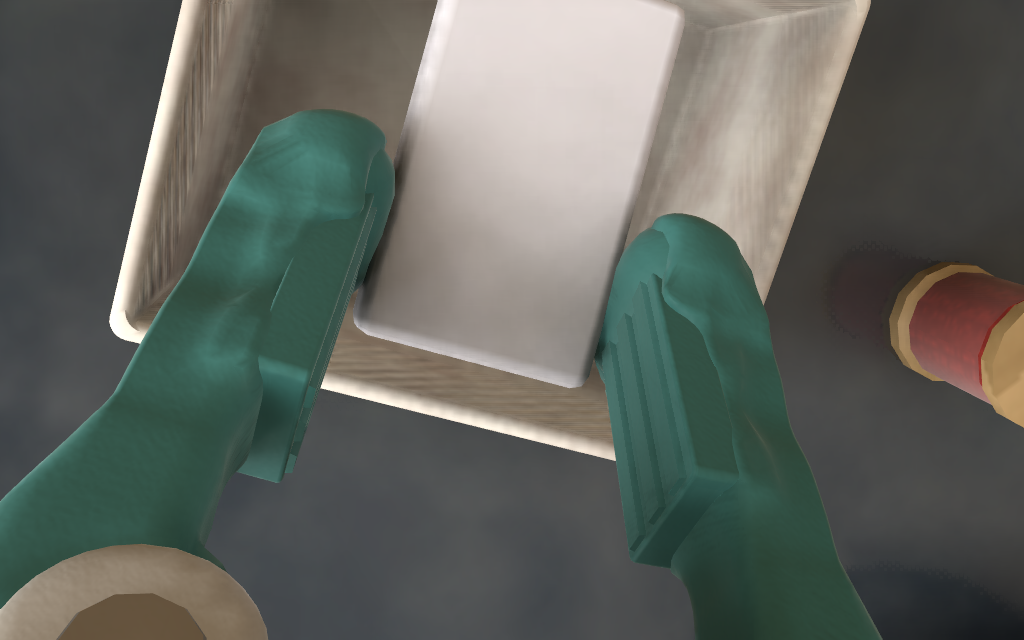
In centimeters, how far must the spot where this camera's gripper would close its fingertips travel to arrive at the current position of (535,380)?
7.1

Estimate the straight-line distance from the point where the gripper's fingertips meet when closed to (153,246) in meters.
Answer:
0.061

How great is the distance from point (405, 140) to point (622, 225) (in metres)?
0.028

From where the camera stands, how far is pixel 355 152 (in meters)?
0.105

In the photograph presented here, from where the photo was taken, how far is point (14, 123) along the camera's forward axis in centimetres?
20.4

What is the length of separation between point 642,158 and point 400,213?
3.1cm

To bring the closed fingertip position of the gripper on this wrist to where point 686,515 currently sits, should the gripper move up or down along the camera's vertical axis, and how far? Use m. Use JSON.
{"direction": "down", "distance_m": 0.029}

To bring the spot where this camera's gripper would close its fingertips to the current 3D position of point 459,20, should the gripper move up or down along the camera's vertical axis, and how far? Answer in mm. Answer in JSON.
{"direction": "up", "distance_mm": 26}

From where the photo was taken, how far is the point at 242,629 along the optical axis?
66 mm

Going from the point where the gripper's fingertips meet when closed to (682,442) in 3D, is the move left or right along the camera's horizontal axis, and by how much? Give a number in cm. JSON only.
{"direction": "right", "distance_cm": 1.9}

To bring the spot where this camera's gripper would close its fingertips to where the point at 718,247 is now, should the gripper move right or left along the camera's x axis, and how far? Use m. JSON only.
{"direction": "right", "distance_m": 0.026}

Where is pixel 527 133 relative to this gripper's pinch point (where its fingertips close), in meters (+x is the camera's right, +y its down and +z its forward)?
(0.004, -0.013, -0.005)

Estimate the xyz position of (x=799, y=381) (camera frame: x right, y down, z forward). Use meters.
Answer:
(0.072, 0.015, 0.242)

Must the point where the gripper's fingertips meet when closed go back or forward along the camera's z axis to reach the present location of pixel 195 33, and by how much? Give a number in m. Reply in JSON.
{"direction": "forward", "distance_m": 0.018}

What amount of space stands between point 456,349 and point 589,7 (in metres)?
0.045

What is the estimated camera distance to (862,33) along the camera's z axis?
224 mm

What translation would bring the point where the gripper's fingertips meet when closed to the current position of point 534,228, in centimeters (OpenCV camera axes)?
(0.4, -0.1, -0.5)

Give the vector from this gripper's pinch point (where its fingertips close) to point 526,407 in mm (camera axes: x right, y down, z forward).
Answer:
(4, 25, 46)

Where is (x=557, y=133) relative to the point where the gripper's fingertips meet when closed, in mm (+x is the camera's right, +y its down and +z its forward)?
(7, -13, -5)

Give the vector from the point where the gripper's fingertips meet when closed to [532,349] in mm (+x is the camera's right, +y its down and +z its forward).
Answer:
(4, 13, -4)
